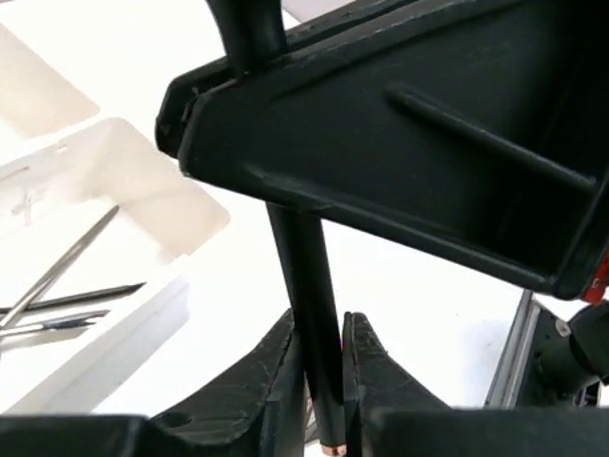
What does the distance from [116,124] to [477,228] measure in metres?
0.409

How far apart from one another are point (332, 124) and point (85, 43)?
0.634 metres

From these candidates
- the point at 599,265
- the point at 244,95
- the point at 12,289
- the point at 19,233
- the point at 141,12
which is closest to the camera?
the point at 244,95

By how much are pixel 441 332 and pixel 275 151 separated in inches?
21.56

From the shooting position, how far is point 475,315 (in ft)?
2.073

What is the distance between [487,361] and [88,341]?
44.5 cm

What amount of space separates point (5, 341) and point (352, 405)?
390mm

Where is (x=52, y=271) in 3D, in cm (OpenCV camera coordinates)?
(-20.4, 3.5, 43.7)

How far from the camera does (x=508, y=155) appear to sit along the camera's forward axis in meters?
0.103

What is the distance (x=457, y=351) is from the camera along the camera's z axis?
0.584 m

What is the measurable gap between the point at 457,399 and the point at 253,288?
0.818 feet

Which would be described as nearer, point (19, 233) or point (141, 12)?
point (19, 233)

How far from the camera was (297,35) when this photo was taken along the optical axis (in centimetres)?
9.3

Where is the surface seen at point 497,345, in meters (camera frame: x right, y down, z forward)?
(0.238, 0.144, 0.616)

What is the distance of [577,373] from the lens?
55.0 cm

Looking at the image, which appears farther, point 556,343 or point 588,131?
point 556,343

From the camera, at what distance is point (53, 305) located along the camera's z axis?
1.383 feet

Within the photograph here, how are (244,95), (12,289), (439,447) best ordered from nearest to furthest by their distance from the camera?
(439,447), (244,95), (12,289)

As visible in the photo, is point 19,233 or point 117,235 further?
point 117,235

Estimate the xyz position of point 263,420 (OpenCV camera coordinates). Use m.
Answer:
(-0.006, 0.027, 0.072)

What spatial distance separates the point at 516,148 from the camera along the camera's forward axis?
0.102m

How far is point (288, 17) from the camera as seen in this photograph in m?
0.874

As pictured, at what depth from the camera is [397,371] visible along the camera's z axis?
0.093 meters
